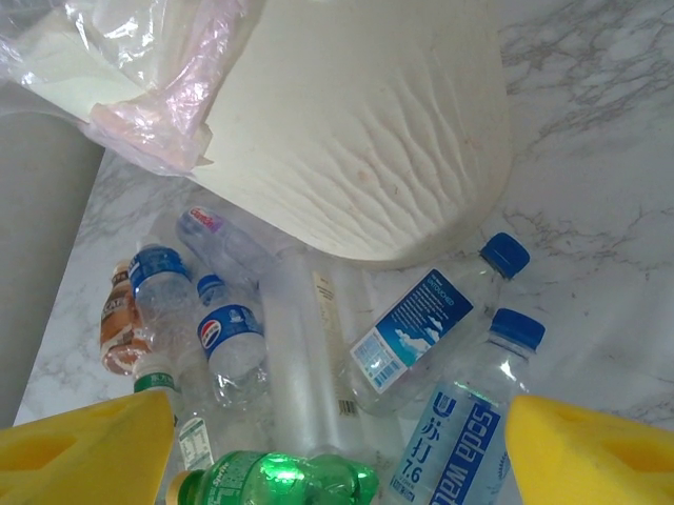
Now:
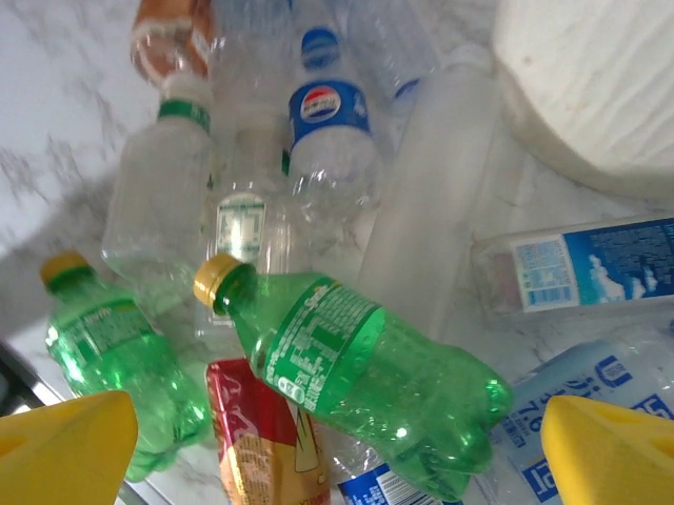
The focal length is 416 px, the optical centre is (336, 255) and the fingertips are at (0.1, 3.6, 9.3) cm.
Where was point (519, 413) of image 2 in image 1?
[403, 473]
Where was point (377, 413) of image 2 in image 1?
out of view
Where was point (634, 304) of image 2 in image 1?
[444, 343]
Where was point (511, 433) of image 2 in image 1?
[403, 493]
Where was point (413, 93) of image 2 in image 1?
[260, 287]
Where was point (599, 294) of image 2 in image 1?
[414, 352]
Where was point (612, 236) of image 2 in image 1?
[401, 308]
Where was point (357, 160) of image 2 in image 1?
[243, 355]
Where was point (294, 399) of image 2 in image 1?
out of view
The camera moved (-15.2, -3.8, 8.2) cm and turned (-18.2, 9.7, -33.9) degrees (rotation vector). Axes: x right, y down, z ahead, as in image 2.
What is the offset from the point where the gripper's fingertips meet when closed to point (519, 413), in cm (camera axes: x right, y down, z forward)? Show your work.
In image 1: (403, 473)
Lens distortion: small
Corrected for the turn = (403, 473) rotated by (18.2, -9.7, 33.9) degrees = (248, 313)
Shift in x = 248 − 519 = -271 px
Pixels from centre = 248 − 336 = -88 px
Depth = (focal length × move right − pixels from centre × move ahead) / shift = (416 × (-15.2) − (-88) × 8.2) / (-271) = (-6323.2 − (-721.6)) / (-271) = -5601.6 / (-271) = 20.7 cm
Right of the camera ≈ 9.2 cm
Down from the camera ≈ 8.0 cm
Offset = (right, down, depth) − fingertips = (9.2, 8.0, 20.7) − (0.1, 3.6, 9.3) = (9.1, 4.4, 11.4) cm
Between the fingers? no
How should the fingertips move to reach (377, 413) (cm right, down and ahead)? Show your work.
In image 1: out of view, so can't triangulate
Depth ≈ 17.0 cm
Right of the camera = (x − centre x) × depth / focal length = (377 − 336) × 17.0 / 416 = 1.7 cm
Down from the camera = (y − centre y) × depth / focal length = (413 − 255) × 17.0 / 416 = 6.5 cm
Offset = (right, down, depth) − fingertips = (1.7, 6.5, 17.0) − (0.1, 3.6, 9.3) = (1.6, 2.9, 7.7) cm
Between the fingers? no
